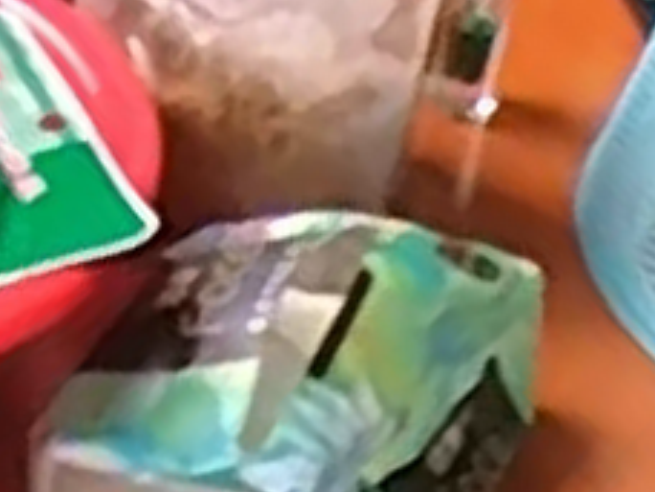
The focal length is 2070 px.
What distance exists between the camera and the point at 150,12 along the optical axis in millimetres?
613

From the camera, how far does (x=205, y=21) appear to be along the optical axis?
1.994ft

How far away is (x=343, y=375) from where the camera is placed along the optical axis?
50.6cm

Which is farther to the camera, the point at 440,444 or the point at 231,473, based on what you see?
the point at 440,444

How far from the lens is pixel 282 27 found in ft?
1.977

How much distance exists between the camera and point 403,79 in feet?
2.049

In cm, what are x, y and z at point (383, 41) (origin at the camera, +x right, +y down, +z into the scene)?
(1.7, -6.1, 62.6)

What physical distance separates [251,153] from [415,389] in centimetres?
12.7

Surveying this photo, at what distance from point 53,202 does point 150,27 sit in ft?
0.349

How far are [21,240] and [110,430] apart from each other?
0.053 meters

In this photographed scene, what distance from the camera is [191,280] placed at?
21.12 inches

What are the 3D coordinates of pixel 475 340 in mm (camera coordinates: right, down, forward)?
(38, 25, 548)

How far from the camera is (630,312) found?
64.1 centimetres

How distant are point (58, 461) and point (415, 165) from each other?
0.943ft

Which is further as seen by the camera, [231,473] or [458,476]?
[458,476]

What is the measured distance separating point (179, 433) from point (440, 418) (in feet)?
0.241

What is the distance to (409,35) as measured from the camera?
626mm

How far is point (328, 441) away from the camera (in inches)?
19.33

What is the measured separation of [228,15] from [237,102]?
1.02 inches

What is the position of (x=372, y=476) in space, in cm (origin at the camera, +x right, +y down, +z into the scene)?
(1.1, 5.7, 51.8)
